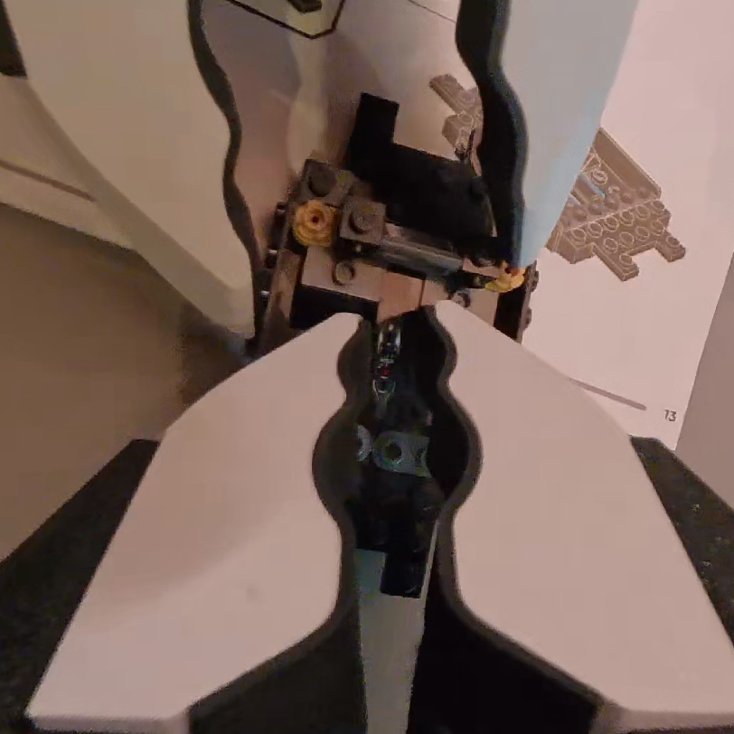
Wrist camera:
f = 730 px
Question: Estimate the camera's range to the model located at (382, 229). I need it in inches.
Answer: 5.5 inches, roughly.

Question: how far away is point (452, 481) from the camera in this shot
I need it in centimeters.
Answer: The depth is 10.4 centimeters.

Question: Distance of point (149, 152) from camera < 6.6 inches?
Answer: yes

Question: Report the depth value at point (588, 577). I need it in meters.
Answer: 0.074 meters, roughly.

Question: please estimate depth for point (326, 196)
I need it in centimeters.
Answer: It's about 14.5 centimeters away.

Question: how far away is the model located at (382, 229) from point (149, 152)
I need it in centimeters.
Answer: I get 5.1 centimeters.

